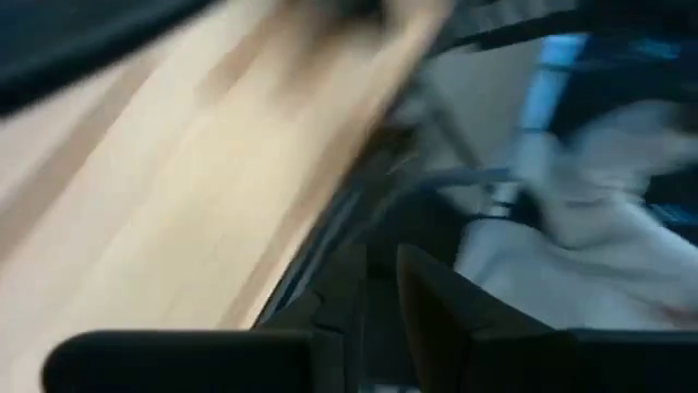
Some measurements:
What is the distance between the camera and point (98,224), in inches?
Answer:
6.9 in
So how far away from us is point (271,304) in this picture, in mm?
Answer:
244 mm
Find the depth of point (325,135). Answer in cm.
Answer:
26.4 cm
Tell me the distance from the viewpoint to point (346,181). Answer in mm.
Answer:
265 mm
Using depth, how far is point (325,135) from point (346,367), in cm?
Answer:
22.1 cm
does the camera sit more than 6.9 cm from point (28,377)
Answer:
Yes
